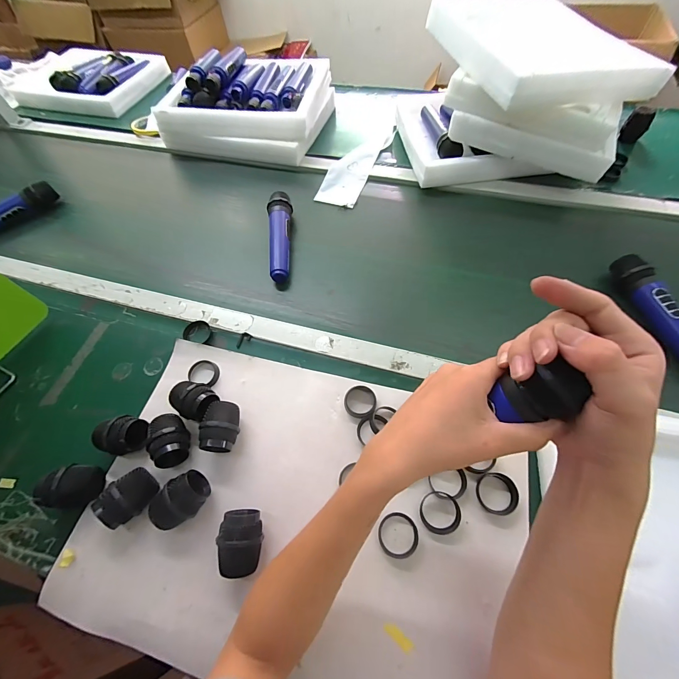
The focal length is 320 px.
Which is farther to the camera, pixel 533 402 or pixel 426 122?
pixel 426 122

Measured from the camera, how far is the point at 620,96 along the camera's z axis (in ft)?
1.737

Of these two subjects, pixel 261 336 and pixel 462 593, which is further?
pixel 261 336

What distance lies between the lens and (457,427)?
0.724ft

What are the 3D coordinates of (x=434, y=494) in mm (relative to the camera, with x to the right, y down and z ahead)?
(113, 185, 379)

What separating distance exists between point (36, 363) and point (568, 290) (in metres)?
0.698

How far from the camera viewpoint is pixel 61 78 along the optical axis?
2.928 ft

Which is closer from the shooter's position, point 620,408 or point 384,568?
point 620,408

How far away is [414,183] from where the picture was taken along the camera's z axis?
688mm

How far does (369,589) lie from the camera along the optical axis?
0.340 meters

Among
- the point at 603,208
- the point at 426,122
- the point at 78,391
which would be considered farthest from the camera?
the point at 426,122

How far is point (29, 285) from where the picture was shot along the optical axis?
1.673 feet

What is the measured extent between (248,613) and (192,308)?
0.425 metres

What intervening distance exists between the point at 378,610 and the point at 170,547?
0.246m

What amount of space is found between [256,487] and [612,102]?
822 mm

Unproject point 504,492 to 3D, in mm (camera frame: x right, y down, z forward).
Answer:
(192, 179, 372)

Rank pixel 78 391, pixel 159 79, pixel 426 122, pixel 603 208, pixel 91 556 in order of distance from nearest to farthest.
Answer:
pixel 91 556, pixel 78 391, pixel 603 208, pixel 426 122, pixel 159 79

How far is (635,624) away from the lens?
311 millimetres

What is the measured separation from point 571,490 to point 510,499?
15.2 centimetres

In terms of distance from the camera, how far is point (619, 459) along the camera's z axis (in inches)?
7.96

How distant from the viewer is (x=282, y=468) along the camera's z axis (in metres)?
0.405

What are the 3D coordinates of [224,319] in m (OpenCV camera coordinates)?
(-0.189, -0.032, 0.520)

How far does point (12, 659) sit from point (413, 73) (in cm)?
297.4
